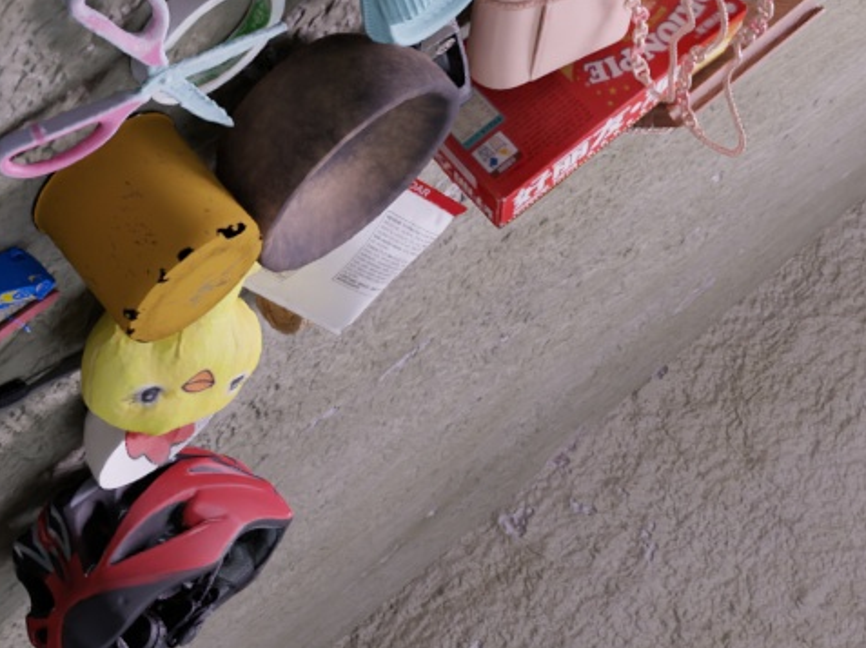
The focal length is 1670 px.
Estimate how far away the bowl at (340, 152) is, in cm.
101.6
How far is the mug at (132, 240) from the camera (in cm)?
96.2
